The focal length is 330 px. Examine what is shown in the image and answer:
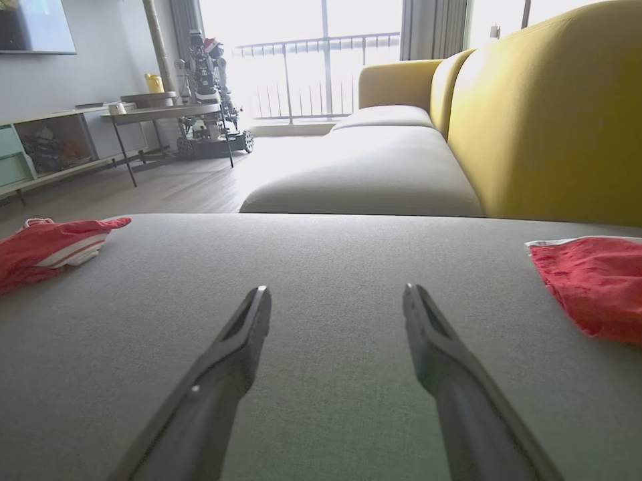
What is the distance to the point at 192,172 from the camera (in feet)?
8.80

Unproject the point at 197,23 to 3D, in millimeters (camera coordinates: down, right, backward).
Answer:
(-2365, -1346, -3774)

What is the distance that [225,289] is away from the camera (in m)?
0.36

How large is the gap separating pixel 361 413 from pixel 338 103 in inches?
167.35

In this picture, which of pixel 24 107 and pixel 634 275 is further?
pixel 24 107

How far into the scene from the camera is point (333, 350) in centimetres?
27.0

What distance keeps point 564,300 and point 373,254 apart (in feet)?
0.67

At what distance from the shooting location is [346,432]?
8.36 inches

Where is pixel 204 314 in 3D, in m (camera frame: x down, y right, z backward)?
(0.074, -0.116, -0.327)

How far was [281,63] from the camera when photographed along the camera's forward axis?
13.229ft

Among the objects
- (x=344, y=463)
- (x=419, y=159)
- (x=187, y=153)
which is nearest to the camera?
(x=344, y=463)

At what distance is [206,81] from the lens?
9.687ft

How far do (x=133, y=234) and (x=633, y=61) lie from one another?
0.83 metres

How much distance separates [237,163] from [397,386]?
2896mm

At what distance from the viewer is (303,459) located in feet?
0.66

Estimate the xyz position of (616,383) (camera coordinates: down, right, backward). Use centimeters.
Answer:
(10.4, 21.5, -21.9)

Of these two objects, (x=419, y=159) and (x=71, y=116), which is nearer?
(x=419, y=159)

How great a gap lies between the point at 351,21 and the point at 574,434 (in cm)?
433.5

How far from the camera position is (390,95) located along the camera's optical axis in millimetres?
2839

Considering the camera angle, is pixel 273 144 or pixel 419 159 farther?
pixel 273 144

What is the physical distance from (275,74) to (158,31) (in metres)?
1.30

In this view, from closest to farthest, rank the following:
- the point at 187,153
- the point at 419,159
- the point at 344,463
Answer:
the point at 344,463, the point at 419,159, the point at 187,153

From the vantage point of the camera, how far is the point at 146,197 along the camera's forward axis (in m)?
2.15
